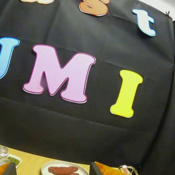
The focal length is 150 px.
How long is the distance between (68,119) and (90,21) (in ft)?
2.19

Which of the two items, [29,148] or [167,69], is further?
[167,69]

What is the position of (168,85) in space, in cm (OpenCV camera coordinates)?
(54.2, -3.1, 88.6)

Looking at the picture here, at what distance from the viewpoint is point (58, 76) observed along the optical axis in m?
0.76

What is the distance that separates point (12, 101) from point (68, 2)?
78.4 cm

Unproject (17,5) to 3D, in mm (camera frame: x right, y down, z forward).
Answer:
(-403, -627, 751)

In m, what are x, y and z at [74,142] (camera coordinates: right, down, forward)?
(-0.061, 0.340, 0.752)

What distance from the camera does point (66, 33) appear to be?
0.79 metres

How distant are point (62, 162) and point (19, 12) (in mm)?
975

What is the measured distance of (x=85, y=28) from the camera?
2.687 ft

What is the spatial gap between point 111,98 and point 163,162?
0.56 meters

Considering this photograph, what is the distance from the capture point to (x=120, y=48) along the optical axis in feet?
2.77

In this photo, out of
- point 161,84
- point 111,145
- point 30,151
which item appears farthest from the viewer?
point 161,84

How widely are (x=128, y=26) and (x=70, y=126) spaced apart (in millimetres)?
792

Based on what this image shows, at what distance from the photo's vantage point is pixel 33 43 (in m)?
0.75

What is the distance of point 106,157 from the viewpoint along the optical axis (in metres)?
0.79

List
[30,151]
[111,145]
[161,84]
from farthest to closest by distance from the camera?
[161,84]
[111,145]
[30,151]

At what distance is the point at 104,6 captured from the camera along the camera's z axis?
0.88m

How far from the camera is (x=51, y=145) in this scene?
0.73 m

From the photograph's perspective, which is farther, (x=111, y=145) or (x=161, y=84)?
(x=161, y=84)

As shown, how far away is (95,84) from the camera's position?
794 millimetres

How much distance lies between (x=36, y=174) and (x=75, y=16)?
94.3cm

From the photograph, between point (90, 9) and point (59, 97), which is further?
point (90, 9)
